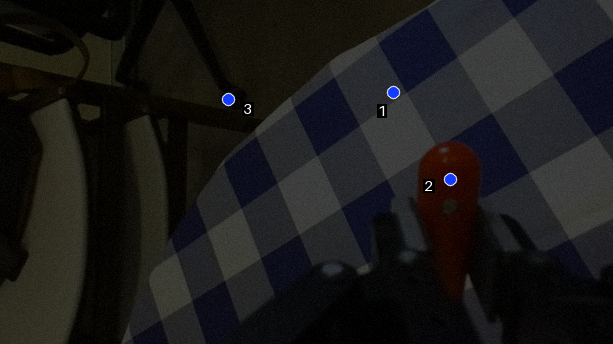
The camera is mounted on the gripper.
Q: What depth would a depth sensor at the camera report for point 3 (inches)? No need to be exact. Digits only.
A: 59
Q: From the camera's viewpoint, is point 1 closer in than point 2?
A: no
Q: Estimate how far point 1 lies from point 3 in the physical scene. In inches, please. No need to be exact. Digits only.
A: 47
